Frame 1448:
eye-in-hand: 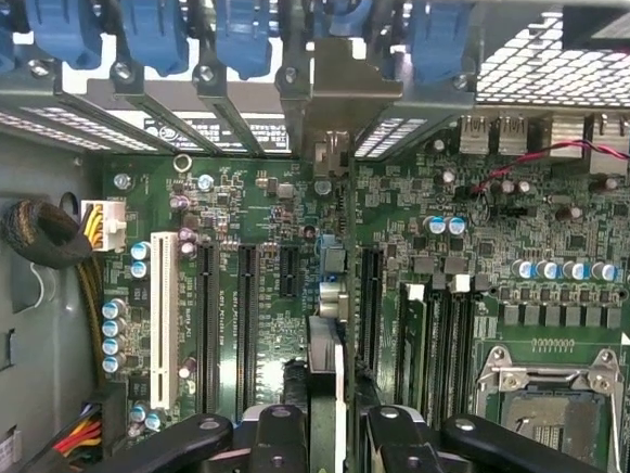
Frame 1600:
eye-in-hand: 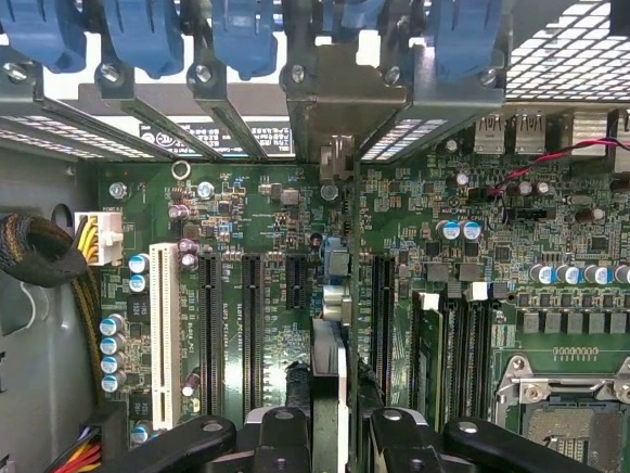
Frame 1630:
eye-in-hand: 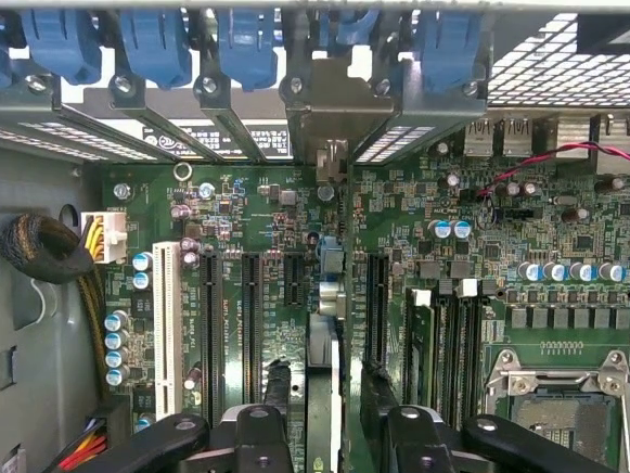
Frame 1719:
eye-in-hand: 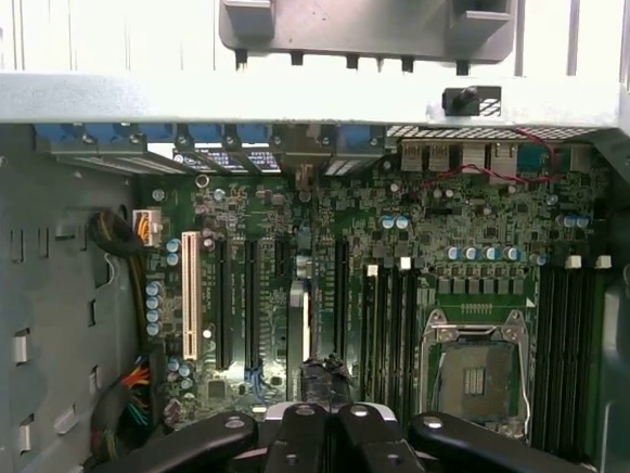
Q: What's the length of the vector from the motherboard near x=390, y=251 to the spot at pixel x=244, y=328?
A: roughly 4.5 inches
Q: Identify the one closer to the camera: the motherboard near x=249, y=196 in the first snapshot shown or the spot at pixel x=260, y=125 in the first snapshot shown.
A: the spot at pixel x=260, y=125 in the first snapshot shown
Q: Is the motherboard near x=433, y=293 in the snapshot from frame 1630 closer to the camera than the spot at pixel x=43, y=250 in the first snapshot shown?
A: no
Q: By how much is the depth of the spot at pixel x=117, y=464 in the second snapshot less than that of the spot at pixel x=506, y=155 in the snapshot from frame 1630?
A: 4.6 inches
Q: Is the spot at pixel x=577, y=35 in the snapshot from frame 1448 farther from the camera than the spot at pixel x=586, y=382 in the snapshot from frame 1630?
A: no
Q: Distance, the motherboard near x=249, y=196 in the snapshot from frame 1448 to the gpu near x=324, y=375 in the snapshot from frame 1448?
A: roughly 4.3 inches
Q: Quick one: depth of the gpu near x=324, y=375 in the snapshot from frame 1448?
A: roughly 5.1 inches
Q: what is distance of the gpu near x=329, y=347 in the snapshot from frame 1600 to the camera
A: roughly 5.4 inches
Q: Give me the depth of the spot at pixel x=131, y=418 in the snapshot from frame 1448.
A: roughly 8.3 inches
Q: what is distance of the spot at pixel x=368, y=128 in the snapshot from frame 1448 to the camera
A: roughly 5.3 inches
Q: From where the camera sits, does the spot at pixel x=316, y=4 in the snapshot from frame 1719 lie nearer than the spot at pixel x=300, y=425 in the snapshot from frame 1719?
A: no
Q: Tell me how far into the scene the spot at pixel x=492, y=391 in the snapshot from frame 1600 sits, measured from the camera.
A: roughly 8.2 inches
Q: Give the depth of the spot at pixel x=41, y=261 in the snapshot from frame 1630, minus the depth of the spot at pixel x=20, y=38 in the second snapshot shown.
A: 2.7 inches
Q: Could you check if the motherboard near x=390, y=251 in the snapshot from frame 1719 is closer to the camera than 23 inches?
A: yes
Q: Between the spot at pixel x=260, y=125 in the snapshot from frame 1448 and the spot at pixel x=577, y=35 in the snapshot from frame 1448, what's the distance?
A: roughly 3.6 inches
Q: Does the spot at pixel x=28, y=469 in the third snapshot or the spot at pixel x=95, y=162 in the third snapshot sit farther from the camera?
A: the spot at pixel x=95, y=162 in the third snapshot
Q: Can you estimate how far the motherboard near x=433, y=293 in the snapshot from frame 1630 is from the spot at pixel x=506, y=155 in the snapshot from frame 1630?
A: roughly 2.8 inches
